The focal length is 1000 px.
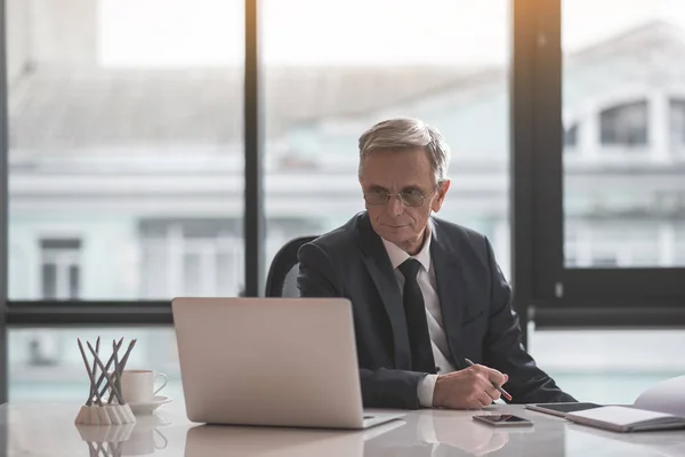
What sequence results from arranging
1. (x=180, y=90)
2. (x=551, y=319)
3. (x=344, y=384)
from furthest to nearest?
1. (x=180, y=90)
2. (x=551, y=319)
3. (x=344, y=384)

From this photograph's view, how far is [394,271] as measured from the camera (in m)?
2.40

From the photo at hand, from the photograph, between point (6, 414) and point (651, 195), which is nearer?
point (6, 414)

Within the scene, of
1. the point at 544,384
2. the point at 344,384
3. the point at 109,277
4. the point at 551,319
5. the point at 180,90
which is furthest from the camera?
the point at 109,277

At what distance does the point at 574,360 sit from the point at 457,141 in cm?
259

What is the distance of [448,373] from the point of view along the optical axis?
2.33m

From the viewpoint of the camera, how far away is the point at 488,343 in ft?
8.26

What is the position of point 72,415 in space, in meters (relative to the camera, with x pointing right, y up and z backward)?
(-0.54, -0.38, -2.02)

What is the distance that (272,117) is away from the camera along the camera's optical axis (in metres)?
5.12

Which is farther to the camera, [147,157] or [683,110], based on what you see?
[147,157]

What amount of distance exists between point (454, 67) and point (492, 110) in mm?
469

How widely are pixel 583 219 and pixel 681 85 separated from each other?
679 millimetres

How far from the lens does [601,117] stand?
4.23 m

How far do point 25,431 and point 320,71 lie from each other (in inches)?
162

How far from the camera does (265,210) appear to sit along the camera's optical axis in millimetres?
3885

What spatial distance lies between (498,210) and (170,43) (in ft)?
8.44

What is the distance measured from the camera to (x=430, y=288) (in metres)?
2.48

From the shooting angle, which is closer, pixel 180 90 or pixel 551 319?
pixel 551 319

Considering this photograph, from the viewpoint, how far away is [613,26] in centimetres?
390

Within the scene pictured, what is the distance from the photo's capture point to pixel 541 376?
8.00ft

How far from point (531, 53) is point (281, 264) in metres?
1.72

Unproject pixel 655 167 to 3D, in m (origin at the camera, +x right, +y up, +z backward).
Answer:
(1.29, 0.25, -4.11)

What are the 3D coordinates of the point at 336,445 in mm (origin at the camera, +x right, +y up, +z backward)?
(-10, -356, -1647)
